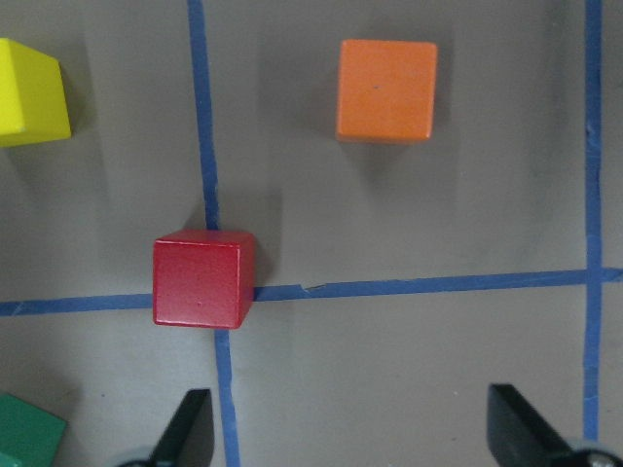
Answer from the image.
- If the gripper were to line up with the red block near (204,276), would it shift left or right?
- left
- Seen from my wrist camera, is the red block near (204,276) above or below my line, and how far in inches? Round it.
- up 1 inch
